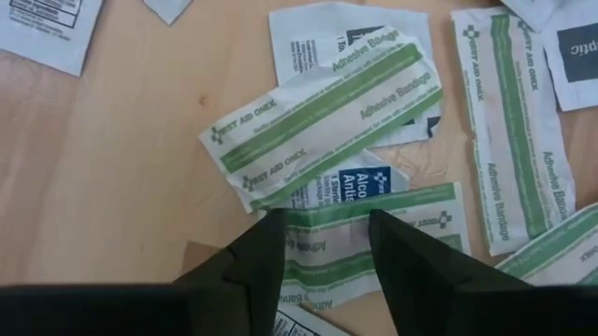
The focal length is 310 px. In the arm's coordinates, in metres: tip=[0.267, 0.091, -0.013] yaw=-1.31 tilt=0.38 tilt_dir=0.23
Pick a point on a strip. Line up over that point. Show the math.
Strip: at (327, 122)
Where the gripper would land: (330, 221)
Error right in the image ~ -0.001 m
Error up in the image ~ 0.035 m
Image right, in the arm's axes = (cos(yaw), sin(yaw)) = (cos(-1.31), sin(-1.31)) = (0.258, -0.966)
Image up, in the arm's axes = (-sin(yaw), cos(yaw)) = (0.966, 0.258)
Move = error right * image right + error up * image up = -0.001 * (0.258, -0.966) + 0.035 * (0.966, 0.258) = (0.034, 0.010) m
New position = tip + move = (0.267, 0.091) + (0.034, 0.010) = (0.301, 0.101) m
Distance to move = sqrt(0.034**2 + 0.010**2) = 0.035 m
Lined up before the move (within 0.02 m)? 0.035 >= 0.02, so no
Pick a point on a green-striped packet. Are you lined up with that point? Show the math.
Green-striped packet: at (340, 237)
Where the gripper would land: (330, 221)
Error right in the image ~ 0.004 m
Error up in the image ~ -0.006 m
Image right, in the arm's axes = (cos(yaw), sin(yaw)) = (cos(-1.31), sin(-1.31)) = (0.258, -0.966)
Image up, in the arm's axes = (-sin(yaw), cos(yaw)) = (0.966, 0.258)
Move = error right * image right + error up * image up = 0.004 * (0.258, -0.966) + (-0.006) * (0.966, 0.258) = (-0.005, -0.005) m
New position = tip + move = (0.267, 0.091) + (-0.005, -0.005) = (0.262, 0.086) m
Distance to move = sqrt((-0.005)**2 + (-0.005)**2) = 0.007 m
Lined up (within 0.02 m)? 0.007 < 0.02, so yes
